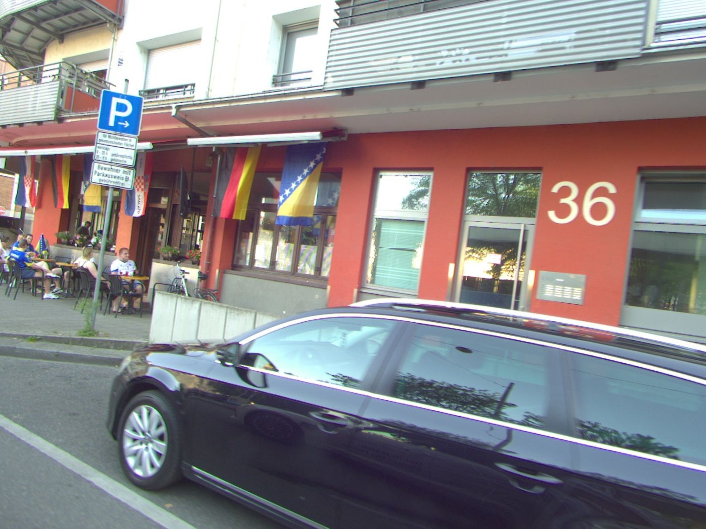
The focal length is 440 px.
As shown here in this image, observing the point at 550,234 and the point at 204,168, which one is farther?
the point at 204,168

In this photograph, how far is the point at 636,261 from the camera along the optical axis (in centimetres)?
577

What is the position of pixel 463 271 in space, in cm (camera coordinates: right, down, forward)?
(173, 11, 685)

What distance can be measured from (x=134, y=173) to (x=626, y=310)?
7.15m

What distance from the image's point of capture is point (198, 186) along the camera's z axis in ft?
50.4

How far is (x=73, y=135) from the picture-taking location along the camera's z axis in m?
10.9

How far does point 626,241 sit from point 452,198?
2.42 metres

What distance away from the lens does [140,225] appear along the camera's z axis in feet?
36.2

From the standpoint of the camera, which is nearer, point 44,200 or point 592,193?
point 592,193

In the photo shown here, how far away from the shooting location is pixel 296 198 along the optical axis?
7.90m

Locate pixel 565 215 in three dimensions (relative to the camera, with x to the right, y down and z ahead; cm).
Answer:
(294, -65, 607)

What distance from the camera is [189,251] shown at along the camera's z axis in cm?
1081

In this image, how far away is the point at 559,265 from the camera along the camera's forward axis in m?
6.04

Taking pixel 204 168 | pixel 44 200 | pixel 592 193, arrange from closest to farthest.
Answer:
1. pixel 592 193
2. pixel 204 168
3. pixel 44 200

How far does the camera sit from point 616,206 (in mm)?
5770

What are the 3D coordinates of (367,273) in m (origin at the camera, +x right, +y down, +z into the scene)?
(0.25, 0.16, 7.61)

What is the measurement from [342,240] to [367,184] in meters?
1.05

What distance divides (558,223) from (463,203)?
1.40 metres

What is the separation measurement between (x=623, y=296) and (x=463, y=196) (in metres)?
2.55

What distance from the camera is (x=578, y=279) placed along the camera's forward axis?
591 cm

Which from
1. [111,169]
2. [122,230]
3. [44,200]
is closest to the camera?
[111,169]

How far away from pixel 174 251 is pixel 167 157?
2.22 metres

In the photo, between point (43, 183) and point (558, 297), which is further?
point (43, 183)
